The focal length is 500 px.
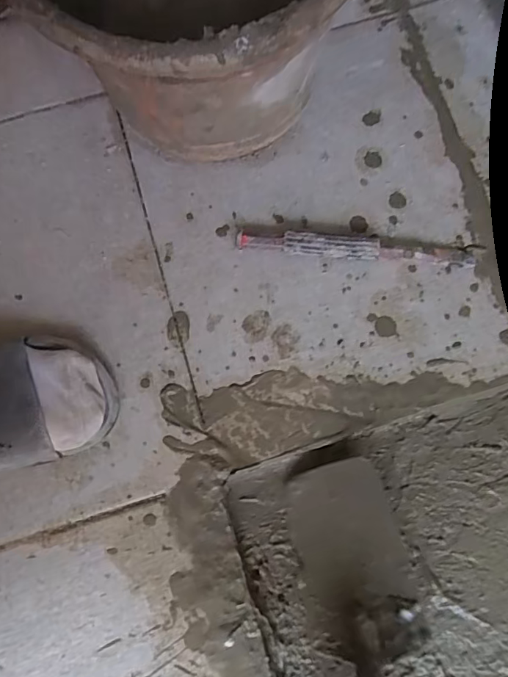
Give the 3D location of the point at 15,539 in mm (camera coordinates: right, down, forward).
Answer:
(-193, 162, 404)

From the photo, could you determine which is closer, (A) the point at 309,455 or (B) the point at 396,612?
(B) the point at 396,612

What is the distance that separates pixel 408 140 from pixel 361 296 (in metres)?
0.166

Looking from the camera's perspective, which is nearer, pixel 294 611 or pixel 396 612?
pixel 396 612

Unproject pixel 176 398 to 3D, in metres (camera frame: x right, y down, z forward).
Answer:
(-0.066, 0.051, 0.426)

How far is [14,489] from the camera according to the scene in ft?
1.354

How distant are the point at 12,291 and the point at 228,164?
234mm

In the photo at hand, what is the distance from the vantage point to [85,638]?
0.384 metres

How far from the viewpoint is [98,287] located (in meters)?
0.455

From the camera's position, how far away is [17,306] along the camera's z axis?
45.7cm

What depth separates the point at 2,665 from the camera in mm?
381

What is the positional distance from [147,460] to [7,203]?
0.931 ft

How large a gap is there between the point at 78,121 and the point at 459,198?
38.0 cm

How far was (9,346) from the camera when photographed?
1.364ft

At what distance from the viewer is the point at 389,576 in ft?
1.185

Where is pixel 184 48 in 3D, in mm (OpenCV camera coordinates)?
(-40, -168, 289)

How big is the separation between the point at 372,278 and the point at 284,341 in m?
0.098

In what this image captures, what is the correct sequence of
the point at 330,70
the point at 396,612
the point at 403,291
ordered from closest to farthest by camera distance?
1. the point at 396,612
2. the point at 403,291
3. the point at 330,70

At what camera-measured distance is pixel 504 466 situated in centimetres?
41.3

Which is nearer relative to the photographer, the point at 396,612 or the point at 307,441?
the point at 396,612

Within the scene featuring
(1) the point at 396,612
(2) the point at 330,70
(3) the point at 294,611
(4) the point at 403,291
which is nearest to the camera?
(1) the point at 396,612

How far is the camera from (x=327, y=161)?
0.476 metres

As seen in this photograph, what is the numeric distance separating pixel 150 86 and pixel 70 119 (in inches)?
7.82
